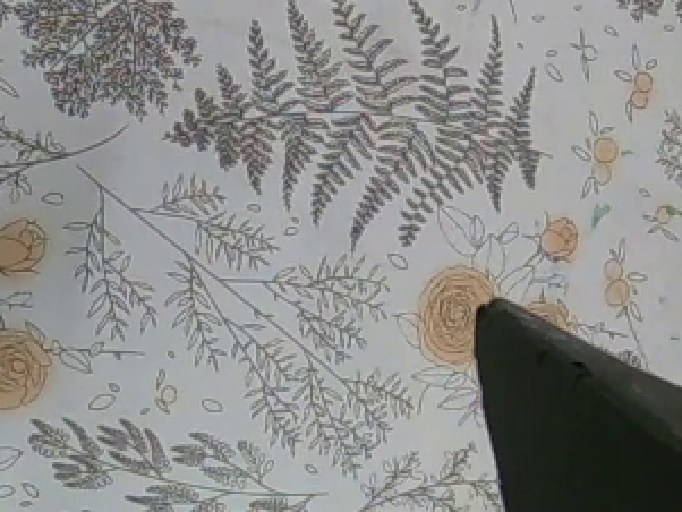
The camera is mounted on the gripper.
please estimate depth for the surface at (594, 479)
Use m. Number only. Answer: 0.107
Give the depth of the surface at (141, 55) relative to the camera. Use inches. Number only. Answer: 11.5
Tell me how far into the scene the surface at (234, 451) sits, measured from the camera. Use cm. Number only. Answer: 31.7
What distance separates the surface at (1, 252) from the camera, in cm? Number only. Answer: 27.5
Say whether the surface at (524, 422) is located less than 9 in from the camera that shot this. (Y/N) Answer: Y
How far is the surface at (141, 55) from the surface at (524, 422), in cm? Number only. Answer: 20.9
